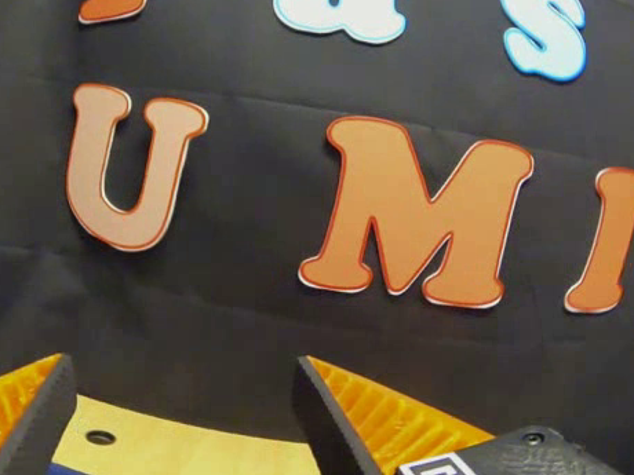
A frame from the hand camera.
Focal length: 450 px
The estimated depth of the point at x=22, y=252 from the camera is 74 cm.
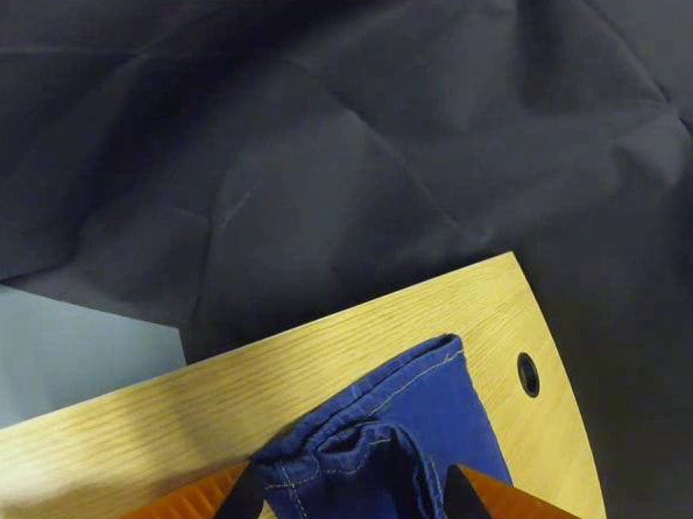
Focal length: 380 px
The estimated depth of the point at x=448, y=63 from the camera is 37 cm.
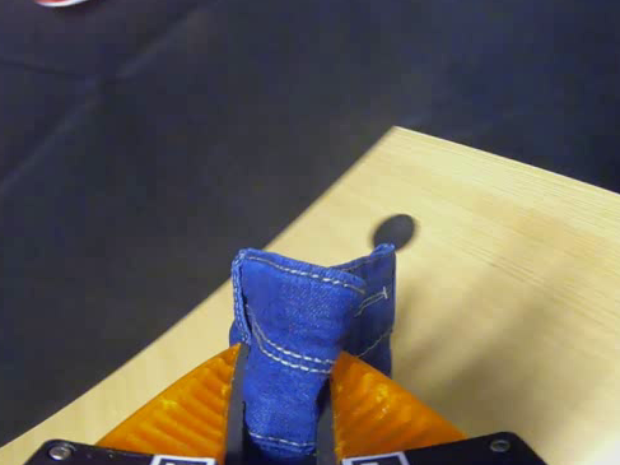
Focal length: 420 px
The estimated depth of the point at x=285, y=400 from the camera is 11 cm.
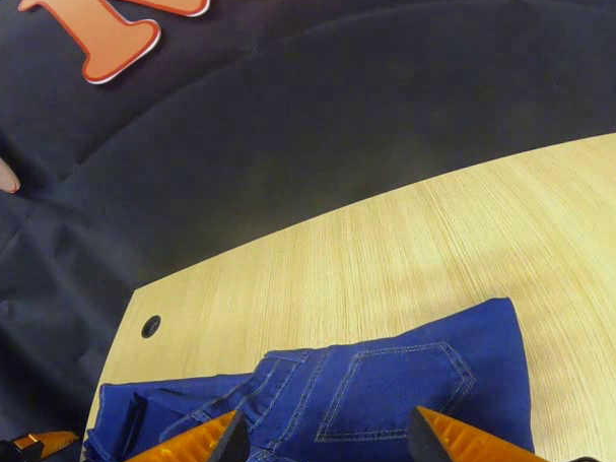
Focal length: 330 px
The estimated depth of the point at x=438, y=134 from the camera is 40 cm.
